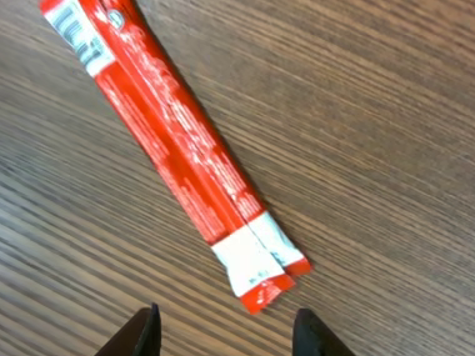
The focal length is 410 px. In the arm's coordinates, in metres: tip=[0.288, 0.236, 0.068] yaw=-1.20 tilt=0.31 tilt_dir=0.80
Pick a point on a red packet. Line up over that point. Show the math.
Red packet: at (89, 10)
Where the gripper would land: (249, 239)
Gap right in the image ≈ -0.065 m
Gap up in the image ≈ 0.091 m
Image right, in the arm's axes = (cos(yaw), sin(yaw)) = (cos(-1.20), sin(-1.20)) = (0.362, -0.932)
Image up, in the arm's axes = (-sin(yaw), cos(yaw)) = (0.932, 0.362)
Move = gap right · image right + gap up · image up = -0.065 · (0.362, -0.932) + 0.091 · (0.932, 0.362) = (0.061, 0.094) m
Goal = tip + move = (0.288, 0.236) + (0.061, 0.094) = (0.349, 0.330) m
Distance to move = √(0.061² + 0.094²) = 0.112 m
Already lined up (within 0.02 m)? 0.112 ≥ 0.02, so no
